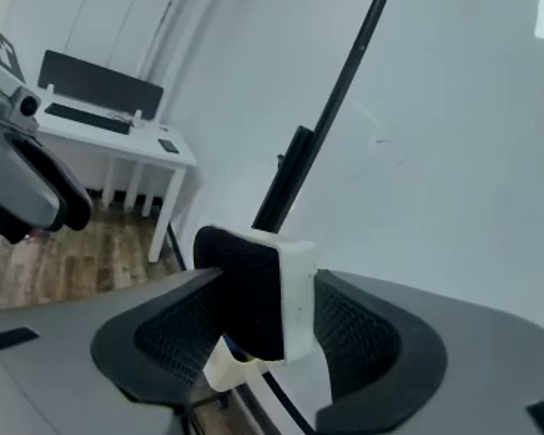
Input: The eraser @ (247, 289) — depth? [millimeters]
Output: 111
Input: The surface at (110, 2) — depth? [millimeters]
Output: 767
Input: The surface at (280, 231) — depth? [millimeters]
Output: 295
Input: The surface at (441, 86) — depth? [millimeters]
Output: 143
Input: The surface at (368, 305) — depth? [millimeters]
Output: 76
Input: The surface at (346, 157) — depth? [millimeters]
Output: 222
